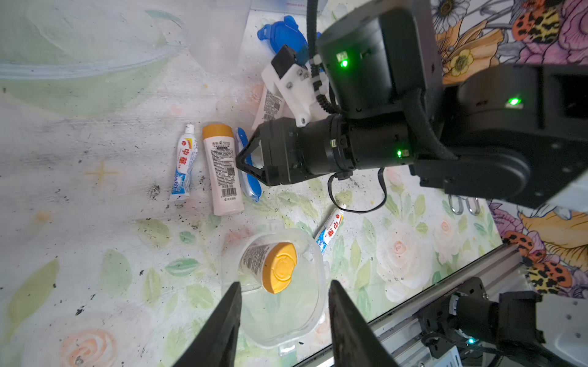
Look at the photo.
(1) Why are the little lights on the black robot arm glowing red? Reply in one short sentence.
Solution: The lights on the black robot arm are actually green, not red.
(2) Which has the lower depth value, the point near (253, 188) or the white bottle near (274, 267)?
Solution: the white bottle
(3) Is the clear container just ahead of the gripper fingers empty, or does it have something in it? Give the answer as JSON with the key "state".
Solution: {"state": "has something in it"}
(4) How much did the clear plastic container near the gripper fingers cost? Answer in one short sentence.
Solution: I can't tell its price from a photo.
